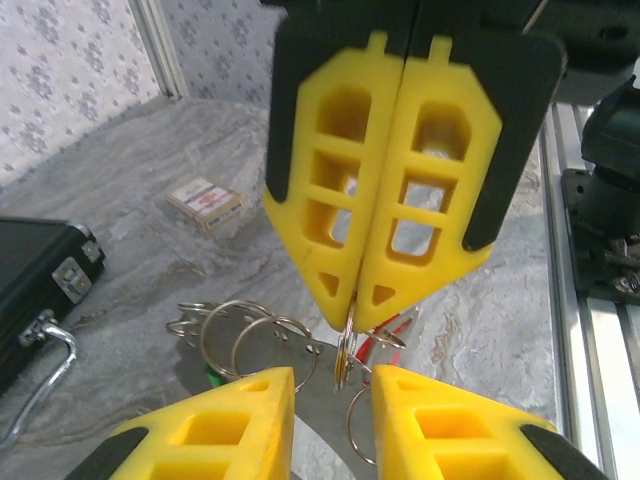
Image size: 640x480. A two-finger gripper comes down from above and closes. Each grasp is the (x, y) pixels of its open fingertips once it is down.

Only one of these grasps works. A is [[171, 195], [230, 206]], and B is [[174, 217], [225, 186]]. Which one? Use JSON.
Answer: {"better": "B", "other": "finger_hits_object"}

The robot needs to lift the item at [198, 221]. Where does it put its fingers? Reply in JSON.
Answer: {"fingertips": [[169, 219], [227, 184]]}

